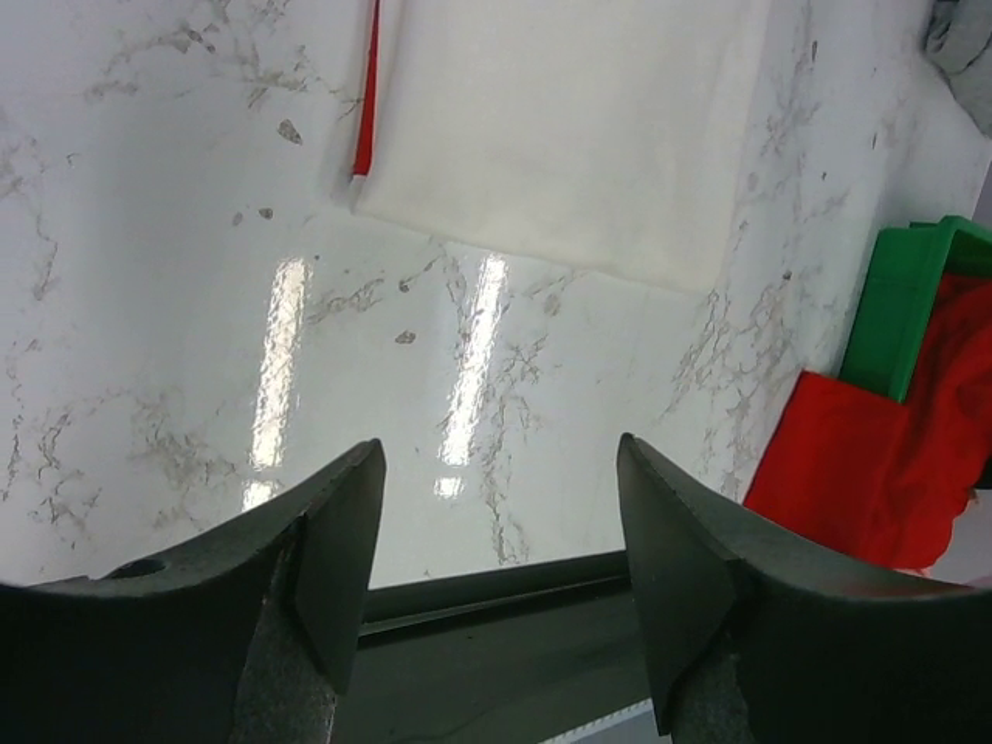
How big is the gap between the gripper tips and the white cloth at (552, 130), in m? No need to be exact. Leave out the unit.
0.22

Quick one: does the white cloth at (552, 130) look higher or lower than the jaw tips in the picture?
higher

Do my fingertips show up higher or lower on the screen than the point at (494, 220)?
lower

